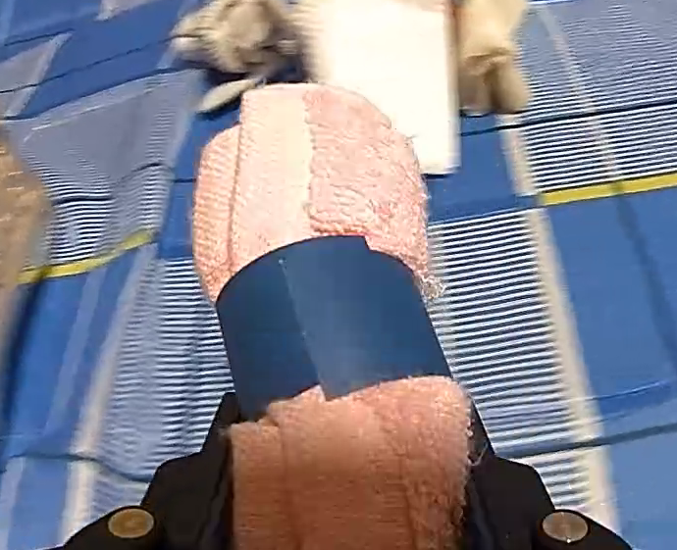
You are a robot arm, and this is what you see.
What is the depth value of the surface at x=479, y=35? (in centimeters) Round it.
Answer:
Estimated at 25 cm.
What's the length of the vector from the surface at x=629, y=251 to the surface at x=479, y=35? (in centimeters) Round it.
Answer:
They're about 11 cm apart.
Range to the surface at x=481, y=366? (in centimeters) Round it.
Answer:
About 20 cm from the camera.
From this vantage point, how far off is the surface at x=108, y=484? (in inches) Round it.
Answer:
Approximately 7 in.
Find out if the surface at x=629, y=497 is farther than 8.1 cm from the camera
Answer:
yes
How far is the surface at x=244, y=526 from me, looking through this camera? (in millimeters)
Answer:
The depth is 86 mm.
